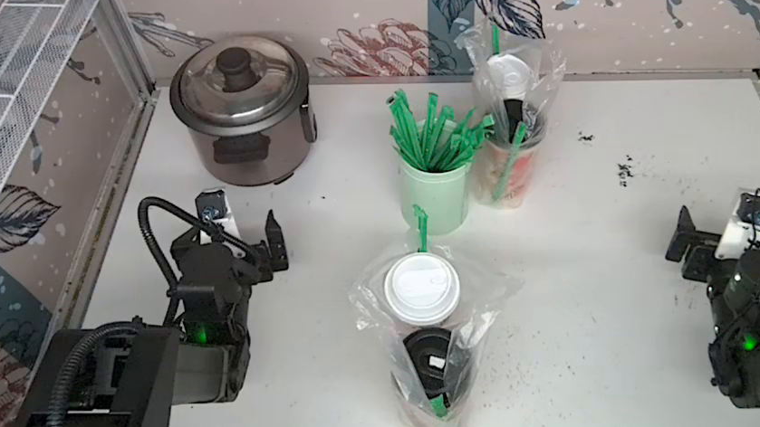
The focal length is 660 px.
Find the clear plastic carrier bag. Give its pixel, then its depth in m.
(516, 75), 0.992 m
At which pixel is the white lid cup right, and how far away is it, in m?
(513, 72), 0.996 m
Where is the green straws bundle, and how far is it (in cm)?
(438, 141), 98.0 cm
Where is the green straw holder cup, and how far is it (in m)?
(443, 194), 0.964 m
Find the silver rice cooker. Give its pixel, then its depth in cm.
(247, 111), 93.8 cm
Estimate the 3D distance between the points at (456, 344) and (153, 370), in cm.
29.1
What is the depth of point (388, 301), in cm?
76.5
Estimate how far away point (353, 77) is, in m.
1.279
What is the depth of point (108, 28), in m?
1.154
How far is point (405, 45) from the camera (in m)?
1.230
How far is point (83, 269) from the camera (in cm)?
104.6
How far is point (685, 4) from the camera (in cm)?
115.6
